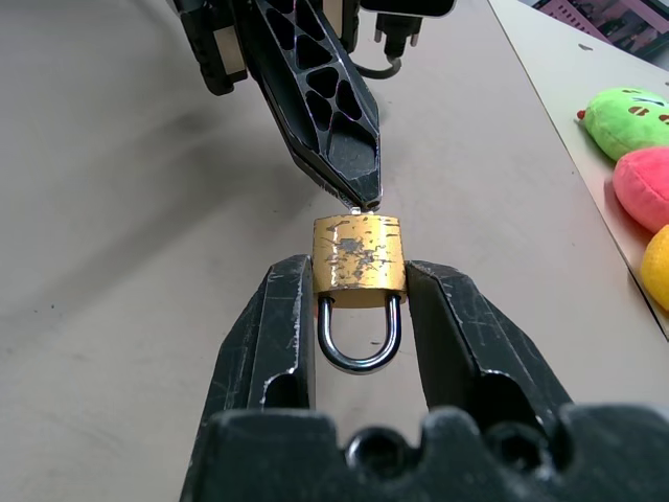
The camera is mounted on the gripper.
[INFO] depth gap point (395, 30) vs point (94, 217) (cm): 3.3
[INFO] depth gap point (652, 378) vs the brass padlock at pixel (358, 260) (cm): 12.3
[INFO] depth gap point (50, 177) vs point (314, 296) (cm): 5.4
